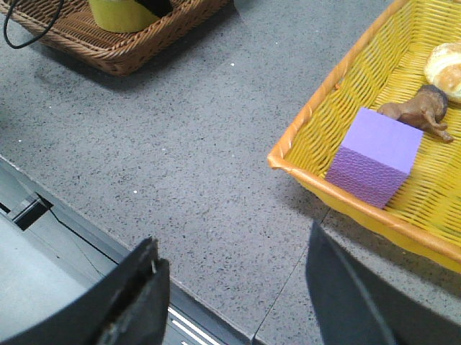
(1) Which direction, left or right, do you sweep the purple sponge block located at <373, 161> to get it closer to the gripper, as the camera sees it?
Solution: left
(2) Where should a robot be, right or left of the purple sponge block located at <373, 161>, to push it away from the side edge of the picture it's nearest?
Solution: right
